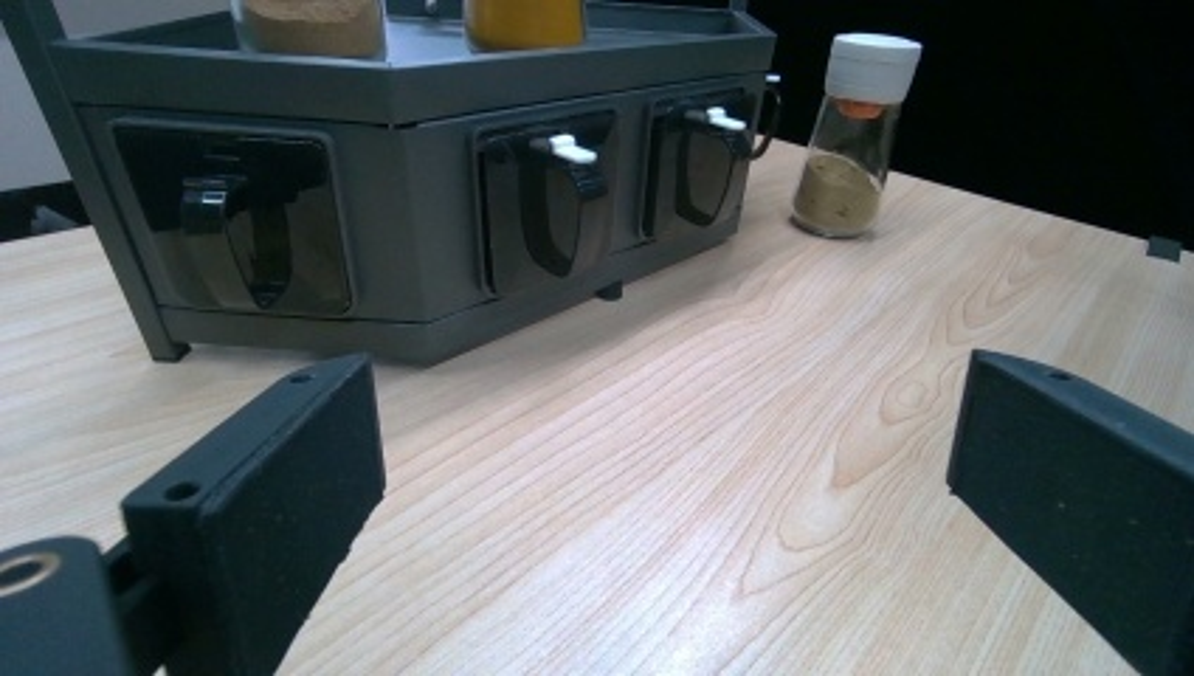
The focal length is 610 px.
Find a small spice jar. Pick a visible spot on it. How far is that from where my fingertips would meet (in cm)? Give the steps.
Where the fingertips would meet: at (649, 380), depth: about 11.4 cm
Small spice jar: at (871, 60), depth: about 46.9 cm
Forward = object depth - fingertip depth = 46.9 - 11.4 = 35.5 cm
Right of the fingertips: about 20.1 cm
Down from the fingertips: about -22.3 cm
Total distance = sqrt(forward^2 + right^2 + down^2) = sqrt(35.5^2 + 20.1^2 + (-22.3)^2) = 46.5 cm
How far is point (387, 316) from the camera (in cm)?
33.1
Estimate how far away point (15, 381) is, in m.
0.320
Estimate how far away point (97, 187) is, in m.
0.288
